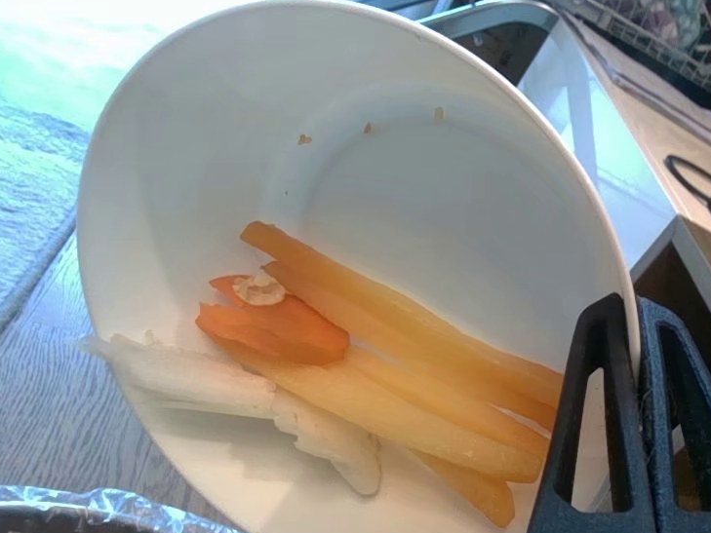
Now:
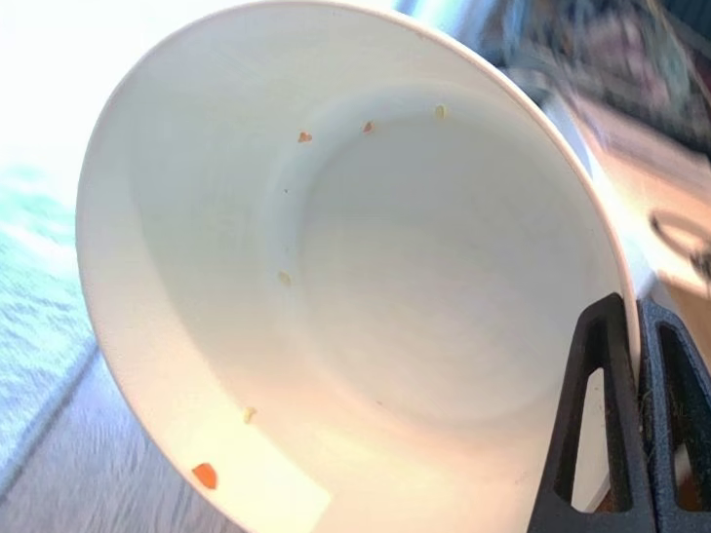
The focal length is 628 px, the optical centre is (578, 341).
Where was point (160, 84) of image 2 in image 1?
moved
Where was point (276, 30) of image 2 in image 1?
moved
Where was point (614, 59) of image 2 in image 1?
out of view
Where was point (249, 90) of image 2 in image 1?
moved
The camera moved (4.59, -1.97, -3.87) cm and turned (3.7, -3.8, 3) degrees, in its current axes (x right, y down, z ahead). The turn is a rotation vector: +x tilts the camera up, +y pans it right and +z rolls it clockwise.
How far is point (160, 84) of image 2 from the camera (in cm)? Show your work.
Match in image 1: it moved, so can't triangulate
Estimated depth ~ 12.1 cm
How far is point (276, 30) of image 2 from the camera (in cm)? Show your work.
Match in image 1: it moved, so can't triangulate
Estimated depth ~ 11.4 cm
